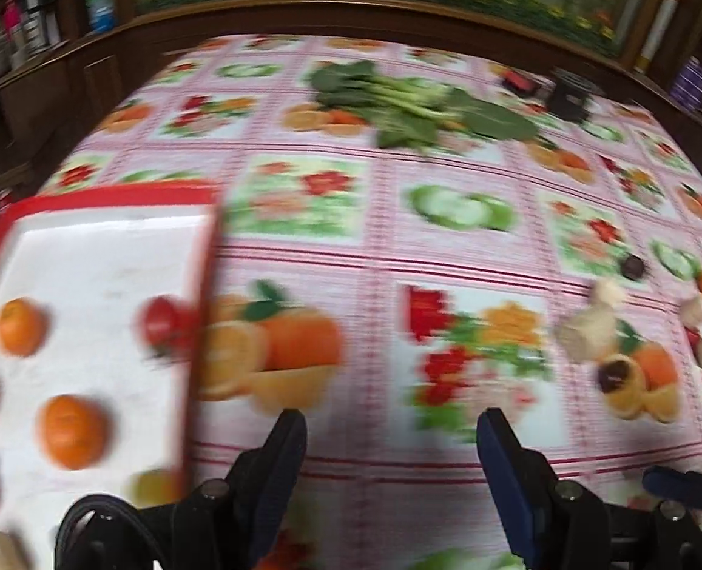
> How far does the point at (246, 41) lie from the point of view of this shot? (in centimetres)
Approximately 48.3 cm
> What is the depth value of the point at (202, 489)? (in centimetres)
Approximately 7.3 cm
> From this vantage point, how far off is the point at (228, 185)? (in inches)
Approximately 10.6 in
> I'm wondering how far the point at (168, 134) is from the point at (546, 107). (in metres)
Approximately 0.467 m
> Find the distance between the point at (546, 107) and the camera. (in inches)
Approximately 16.6 in
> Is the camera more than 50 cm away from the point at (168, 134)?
Nope
